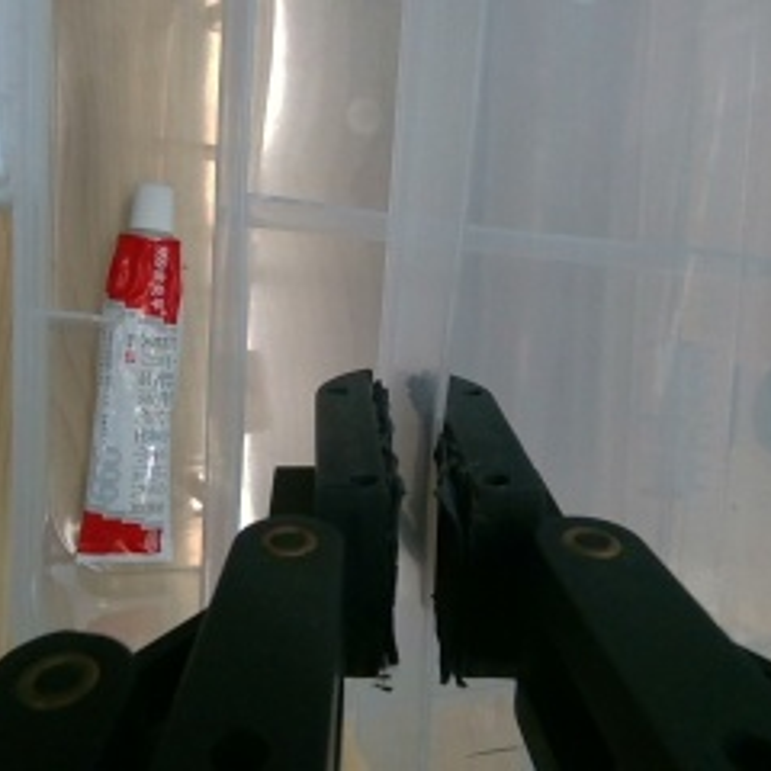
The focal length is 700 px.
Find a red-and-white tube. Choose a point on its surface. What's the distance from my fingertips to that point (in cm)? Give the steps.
Where the fingertips would meet: at (391, 425), depth ≈ 11.2 cm
Red-and-white tube: at (130, 393), depth ≈ 23.8 cm
Ahead = object depth - fingertip depth = 23.8 - 11.2 = 12.6 cm
Right of the fingertips ≈ -7.9 cm
Down from the fingertips ≈ -0.4 cm
Straight-line distance = √(ahead² + right² + down²) = √(12.6² + (-7.9)² + (-0.4)²) = 14.9 cm
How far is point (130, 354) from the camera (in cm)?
23.6
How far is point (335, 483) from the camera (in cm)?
7.9
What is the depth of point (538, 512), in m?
0.076
